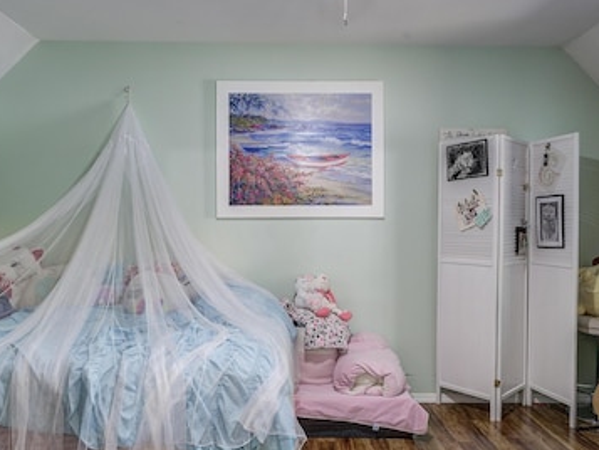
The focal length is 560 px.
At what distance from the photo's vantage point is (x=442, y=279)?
4252mm

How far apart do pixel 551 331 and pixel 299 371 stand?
6.01 feet

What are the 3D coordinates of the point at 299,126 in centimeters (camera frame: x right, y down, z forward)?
(0, -75, 435)

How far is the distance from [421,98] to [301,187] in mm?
1179

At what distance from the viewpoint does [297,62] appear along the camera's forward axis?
4.38 m

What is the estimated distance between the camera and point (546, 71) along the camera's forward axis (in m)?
4.46

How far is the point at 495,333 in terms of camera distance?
154 inches

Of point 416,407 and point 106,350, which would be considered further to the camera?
point 416,407

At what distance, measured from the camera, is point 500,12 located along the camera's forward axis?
3795 millimetres

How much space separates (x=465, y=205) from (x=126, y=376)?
8.99ft

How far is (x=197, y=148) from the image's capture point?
4.37 m

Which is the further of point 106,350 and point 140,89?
point 140,89

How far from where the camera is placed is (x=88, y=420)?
2333 millimetres

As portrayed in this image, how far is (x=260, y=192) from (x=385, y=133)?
1073 mm

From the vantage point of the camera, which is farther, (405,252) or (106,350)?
(405,252)

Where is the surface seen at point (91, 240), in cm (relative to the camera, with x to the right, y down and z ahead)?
(-115, 9, 306)

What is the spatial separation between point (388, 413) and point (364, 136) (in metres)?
2.09

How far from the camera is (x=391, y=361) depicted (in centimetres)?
369

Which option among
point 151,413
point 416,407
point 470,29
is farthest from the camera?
point 470,29

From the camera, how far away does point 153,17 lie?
3884mm

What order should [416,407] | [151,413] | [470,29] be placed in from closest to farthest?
[151,413] < [416,407] < [470,29]

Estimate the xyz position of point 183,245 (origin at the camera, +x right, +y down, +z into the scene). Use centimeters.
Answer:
(-69, 13, 330)

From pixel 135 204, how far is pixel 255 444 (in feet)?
5.13
